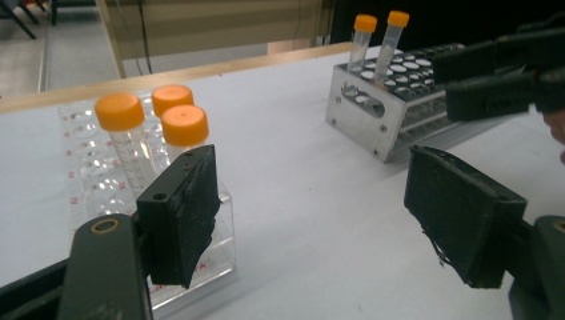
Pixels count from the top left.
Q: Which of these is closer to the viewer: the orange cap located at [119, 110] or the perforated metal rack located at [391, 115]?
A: the orange cap
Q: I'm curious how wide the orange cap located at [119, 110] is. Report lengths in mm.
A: 19 millimetres
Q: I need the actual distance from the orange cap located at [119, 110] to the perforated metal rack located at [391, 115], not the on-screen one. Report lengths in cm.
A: 23.6 centimetres
